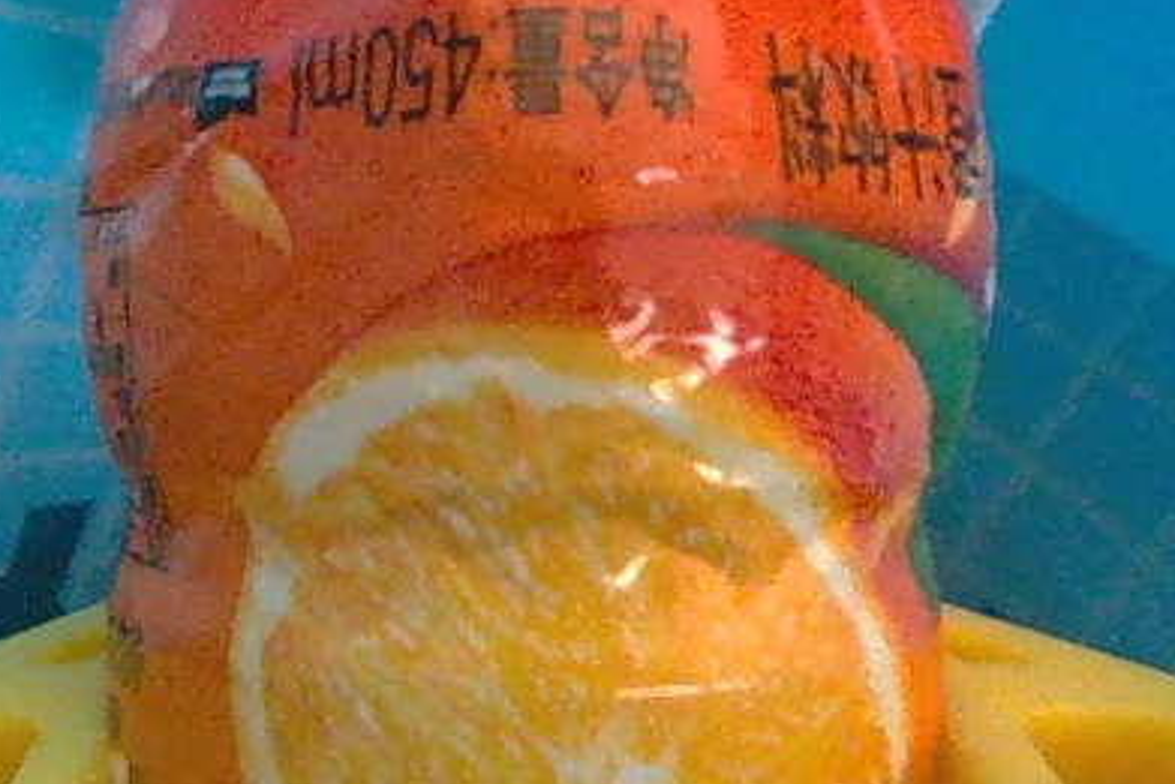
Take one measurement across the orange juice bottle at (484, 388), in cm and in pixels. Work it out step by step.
Real size ≈ 5.3 cm
Edge pixels: (100, 388), (969, 388)
Size in pixels = 969 - 100 = 869 px
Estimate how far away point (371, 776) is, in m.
0.06
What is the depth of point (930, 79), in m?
0.07
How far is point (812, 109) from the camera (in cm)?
6.6
